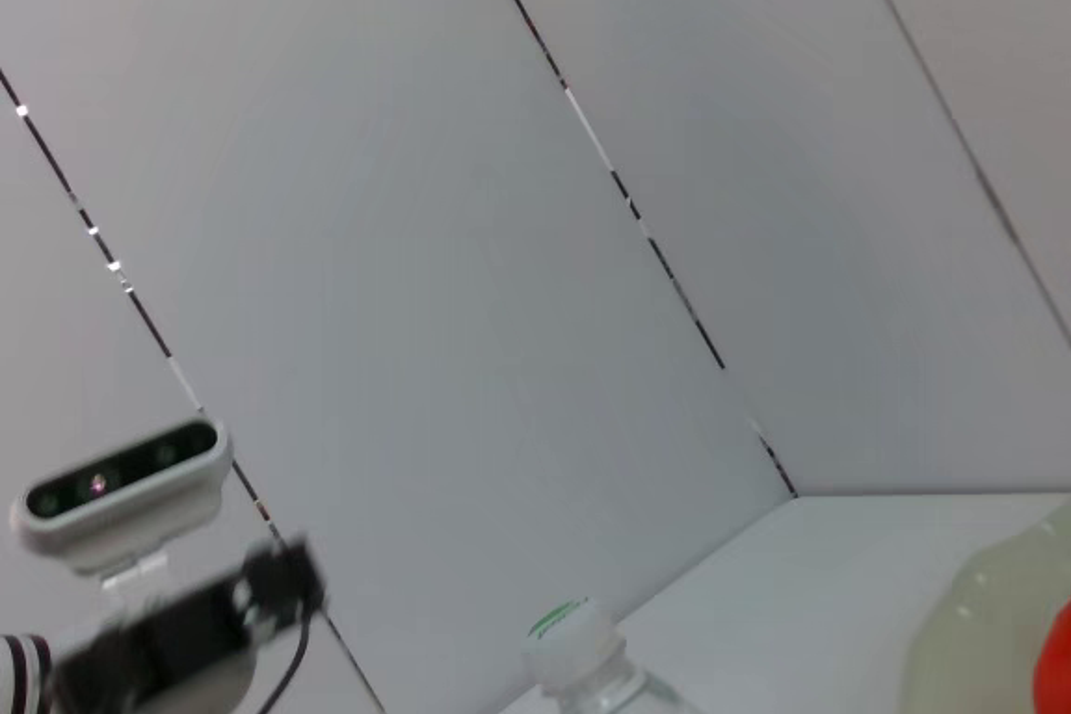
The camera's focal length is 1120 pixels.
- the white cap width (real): 3.2 cm
